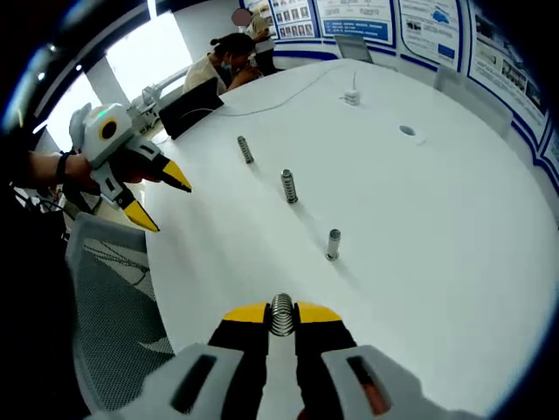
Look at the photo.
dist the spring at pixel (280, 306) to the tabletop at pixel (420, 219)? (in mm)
Looks like 234 millimeters.
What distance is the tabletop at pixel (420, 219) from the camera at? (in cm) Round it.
About 21 centimeters.
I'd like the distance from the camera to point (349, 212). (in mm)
244 millimeters from the camera.
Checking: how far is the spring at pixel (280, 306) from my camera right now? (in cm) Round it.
Estimated at 11 centimeters.
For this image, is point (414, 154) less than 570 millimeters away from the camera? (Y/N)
Y
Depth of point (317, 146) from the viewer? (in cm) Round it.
I'd estimate 33 centimeters.
